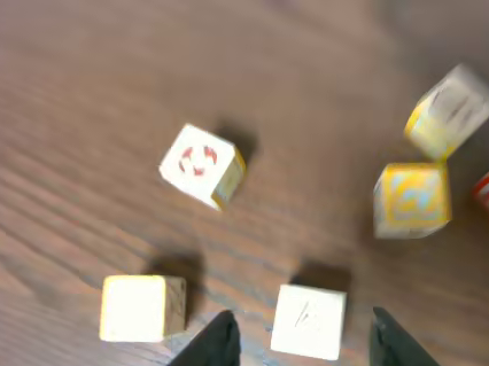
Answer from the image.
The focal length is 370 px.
Prompt: How far must I translate sideways so my jaws align with the white block at (310, 310)? Give it in centimeters.
Response: Right: 0.6 cm.

Prompt: How far ahead of the fingertips is the white block at (310, 310), measured along the gripper's pointing direction? Give it in centimeters.
Response: 6.1 cm.

